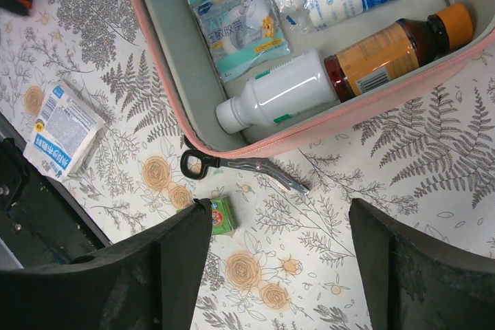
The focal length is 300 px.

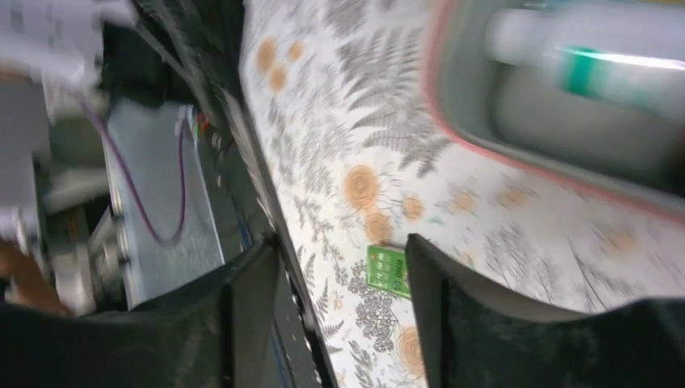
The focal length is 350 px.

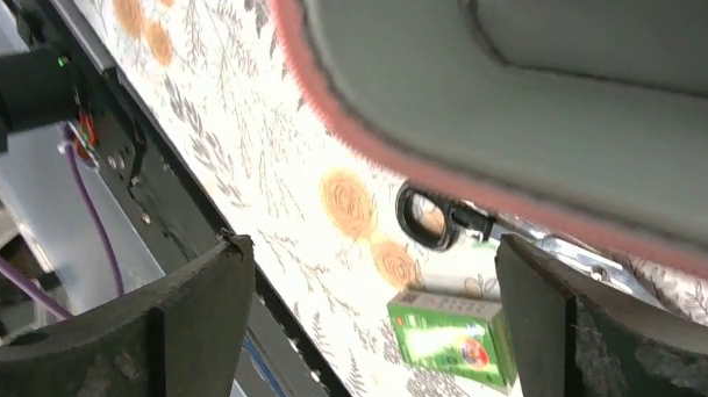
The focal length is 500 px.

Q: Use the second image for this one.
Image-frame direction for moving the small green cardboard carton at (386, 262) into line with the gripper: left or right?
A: left
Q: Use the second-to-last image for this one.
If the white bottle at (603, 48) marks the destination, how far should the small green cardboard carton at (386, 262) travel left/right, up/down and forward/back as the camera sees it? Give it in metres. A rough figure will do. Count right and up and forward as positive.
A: [0.08, 0.12, -0.12]
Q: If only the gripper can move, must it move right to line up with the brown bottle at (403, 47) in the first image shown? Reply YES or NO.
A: YES
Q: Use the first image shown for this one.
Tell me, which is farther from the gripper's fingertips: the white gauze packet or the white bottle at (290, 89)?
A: white gauze packet
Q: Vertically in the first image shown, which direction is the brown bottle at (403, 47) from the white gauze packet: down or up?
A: up
